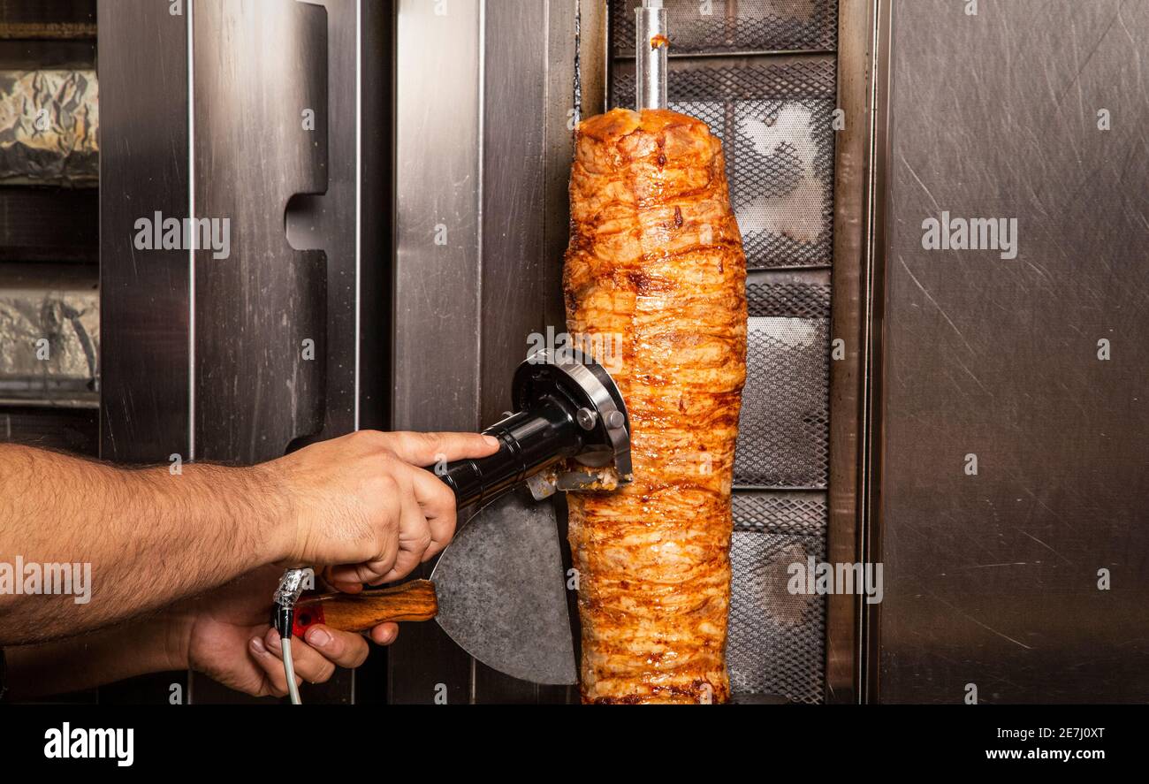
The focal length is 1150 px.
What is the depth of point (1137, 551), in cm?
107.3
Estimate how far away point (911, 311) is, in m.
1.078
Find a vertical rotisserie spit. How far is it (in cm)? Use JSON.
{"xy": [670, 399], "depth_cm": 91.4}
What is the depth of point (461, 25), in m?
1.112
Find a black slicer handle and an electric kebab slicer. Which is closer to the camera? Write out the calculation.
Black slicer handle: pixel (515, 453), depth ≈ 88.4 cm
Electric kebab slicer: pixel (505, 530), depth ≈ 97.3 cm
Comparison: 88.4 < 97.3
Closer: black slicer handle
